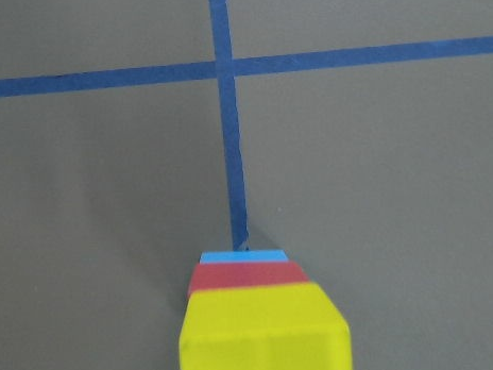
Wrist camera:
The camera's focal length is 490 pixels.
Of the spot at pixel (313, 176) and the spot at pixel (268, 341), the spot at pixel (313, 176) is lower.
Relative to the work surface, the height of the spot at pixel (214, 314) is 12.1 cm.
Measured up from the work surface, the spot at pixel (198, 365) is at 13.7 cm.
